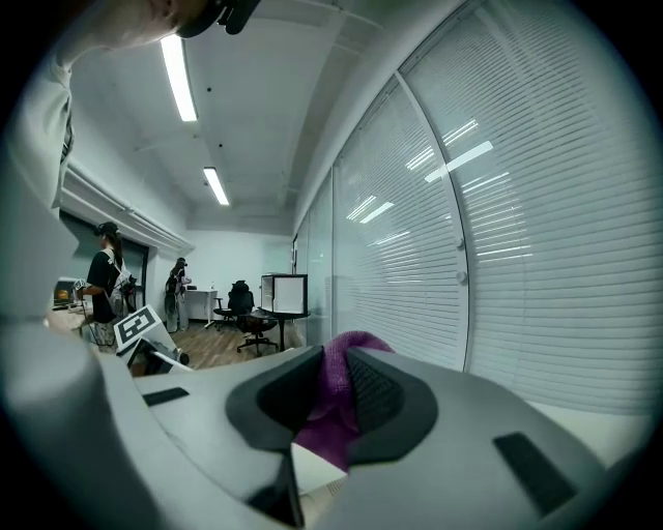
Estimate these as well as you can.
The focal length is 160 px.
How far back from the lens is point 234,173, in feet?
=> 9.1
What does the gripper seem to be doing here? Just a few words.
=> Picking up or moving a purple cloth
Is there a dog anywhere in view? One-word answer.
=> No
Tell me how much more distant point 222,358 is than point 342,173. In feet, please.
=> 1.3
Compared with the cloth at pixel 335,384, is point 386,316 closer to the camera?
=> No
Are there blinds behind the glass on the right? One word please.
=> Yes
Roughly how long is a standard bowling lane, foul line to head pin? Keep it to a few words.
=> About 18 metres (60 feet)
What's the 3D distance the cloth at pixel 335,384 to point 386,316, in feet?
=> 2.4
